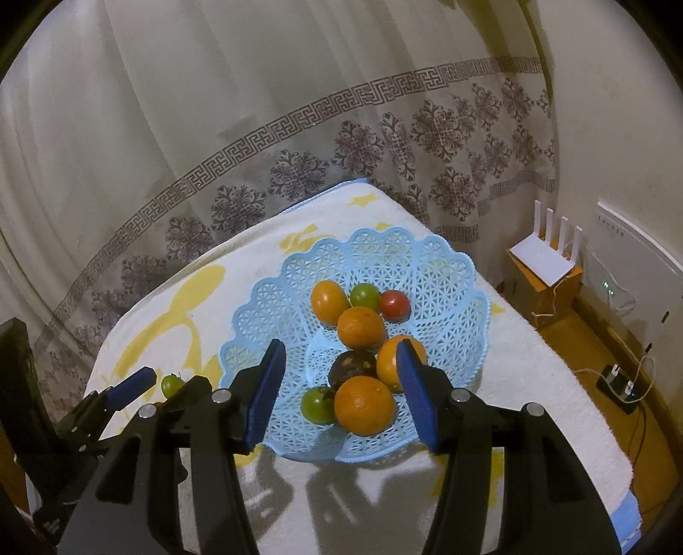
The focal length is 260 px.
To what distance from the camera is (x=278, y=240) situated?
42.7 centimetres

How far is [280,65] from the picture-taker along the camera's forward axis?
1.289 feet

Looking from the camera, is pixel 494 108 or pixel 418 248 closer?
pixel 418 248

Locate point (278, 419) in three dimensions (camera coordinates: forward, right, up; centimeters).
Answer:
(16.9, -4.4, -10.2)

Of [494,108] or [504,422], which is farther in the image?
[494,108]

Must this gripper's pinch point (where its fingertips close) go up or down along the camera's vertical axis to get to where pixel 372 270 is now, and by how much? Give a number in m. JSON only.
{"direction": "up", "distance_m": 0.046}

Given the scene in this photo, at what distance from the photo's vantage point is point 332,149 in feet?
1.743

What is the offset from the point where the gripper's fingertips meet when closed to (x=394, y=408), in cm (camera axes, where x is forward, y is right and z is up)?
(1.5, 3.3, -4.3)

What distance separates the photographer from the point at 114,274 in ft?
1.732

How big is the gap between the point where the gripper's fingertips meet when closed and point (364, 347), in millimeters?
78

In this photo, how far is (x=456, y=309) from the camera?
0.612 feet

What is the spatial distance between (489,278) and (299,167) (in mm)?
754

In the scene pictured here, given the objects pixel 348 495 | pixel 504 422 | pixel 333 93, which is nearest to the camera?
pixel 504 422

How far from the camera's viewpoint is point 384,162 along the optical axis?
1.851ft

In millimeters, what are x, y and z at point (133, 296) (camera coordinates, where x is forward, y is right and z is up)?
(583, -590, -49)

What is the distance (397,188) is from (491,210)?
14.47 inches

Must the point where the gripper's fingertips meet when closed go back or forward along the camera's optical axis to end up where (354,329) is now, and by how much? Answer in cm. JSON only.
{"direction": "forward", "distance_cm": 7.3}

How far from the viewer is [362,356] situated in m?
0.191

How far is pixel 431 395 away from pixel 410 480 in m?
0.106

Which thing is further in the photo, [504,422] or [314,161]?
[314,161]

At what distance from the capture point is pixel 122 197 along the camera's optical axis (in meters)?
0.431

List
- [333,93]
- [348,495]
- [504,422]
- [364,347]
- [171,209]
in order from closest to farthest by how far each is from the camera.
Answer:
[504,422]
[348,495]
[364,347]
[333,93]
[171,209]

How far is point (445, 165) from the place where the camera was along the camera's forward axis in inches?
20.48

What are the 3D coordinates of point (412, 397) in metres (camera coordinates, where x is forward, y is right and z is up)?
(0.093, 0.029, -0.047)

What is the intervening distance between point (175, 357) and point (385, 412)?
34.4 cm

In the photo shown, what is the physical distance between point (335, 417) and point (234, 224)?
0.527m
